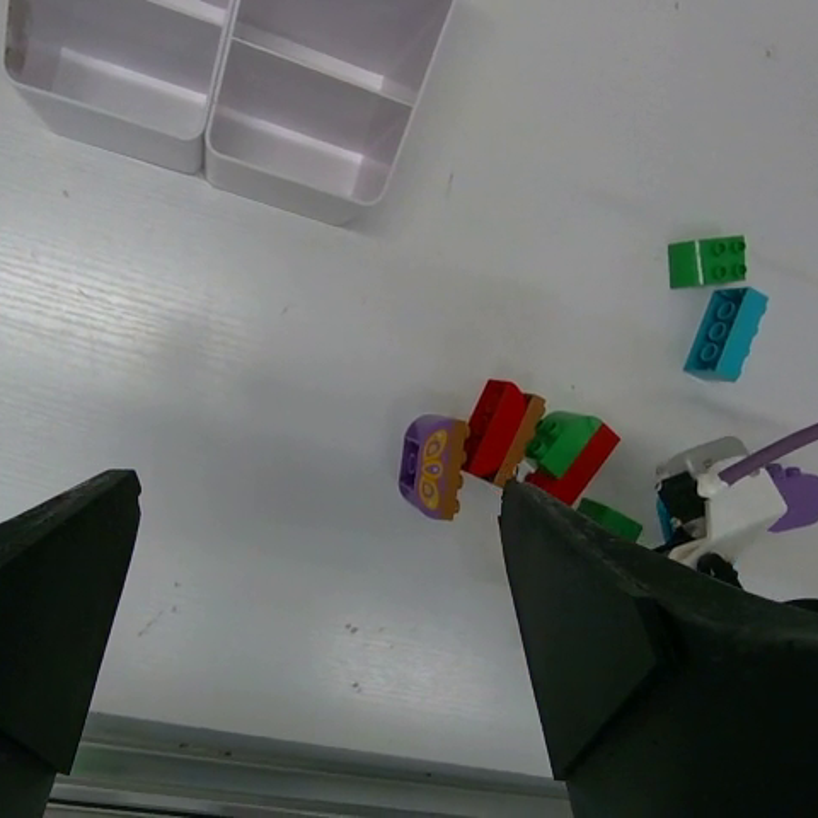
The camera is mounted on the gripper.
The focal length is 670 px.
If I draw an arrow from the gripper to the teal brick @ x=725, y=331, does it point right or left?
right
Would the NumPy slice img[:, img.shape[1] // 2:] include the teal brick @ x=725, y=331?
yes
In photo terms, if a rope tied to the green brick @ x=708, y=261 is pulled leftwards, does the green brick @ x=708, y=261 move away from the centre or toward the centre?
toward the centre
